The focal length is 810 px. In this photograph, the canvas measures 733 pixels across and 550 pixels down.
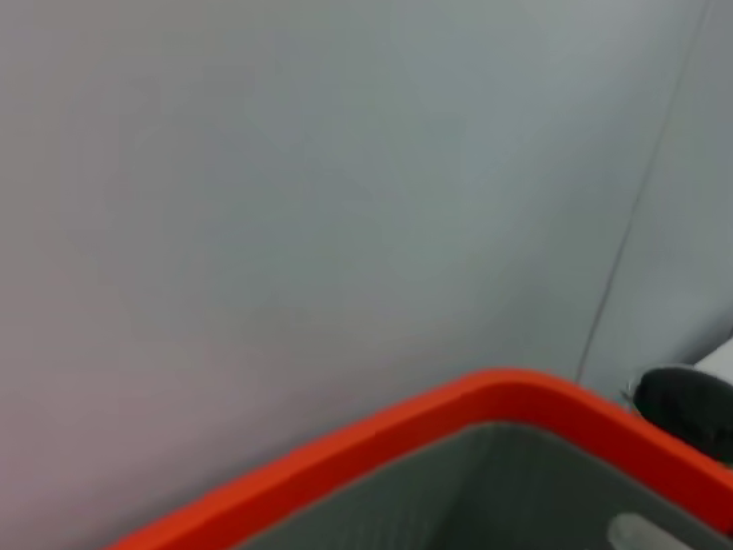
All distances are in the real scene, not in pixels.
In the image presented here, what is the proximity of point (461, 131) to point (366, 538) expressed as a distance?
0.580 feet

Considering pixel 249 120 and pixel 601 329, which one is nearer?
pixel 249 120

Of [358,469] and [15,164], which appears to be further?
[358,469]

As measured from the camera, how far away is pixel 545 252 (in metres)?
0.425

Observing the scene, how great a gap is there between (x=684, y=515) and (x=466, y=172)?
16.7cm

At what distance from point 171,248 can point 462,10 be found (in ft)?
0.446

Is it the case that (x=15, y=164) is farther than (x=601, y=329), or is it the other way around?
(x=601, y=329)

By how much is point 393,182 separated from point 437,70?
0.148 feet

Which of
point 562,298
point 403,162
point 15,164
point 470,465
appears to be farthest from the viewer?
point 562,298

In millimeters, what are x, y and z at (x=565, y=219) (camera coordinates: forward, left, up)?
(422, -103, 29)

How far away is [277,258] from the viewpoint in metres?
0.291

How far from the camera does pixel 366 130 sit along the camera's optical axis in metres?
0.291

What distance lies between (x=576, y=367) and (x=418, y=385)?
0.167 meters

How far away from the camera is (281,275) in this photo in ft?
0.974

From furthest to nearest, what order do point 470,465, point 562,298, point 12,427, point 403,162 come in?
1. point 562,298
2. point 470,465
3. point 403,162
4. point 12,427

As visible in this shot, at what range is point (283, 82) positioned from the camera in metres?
0.257

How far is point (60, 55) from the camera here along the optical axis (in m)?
0.207

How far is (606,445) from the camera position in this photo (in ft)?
1.152

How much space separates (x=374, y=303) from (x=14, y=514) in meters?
0.155

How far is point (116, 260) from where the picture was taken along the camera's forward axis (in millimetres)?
246

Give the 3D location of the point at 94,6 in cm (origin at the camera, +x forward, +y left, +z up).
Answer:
(20.7, 6.9, 6.8)

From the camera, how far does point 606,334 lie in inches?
20.90

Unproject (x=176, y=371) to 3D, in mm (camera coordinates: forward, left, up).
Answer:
(285, 66, -34)
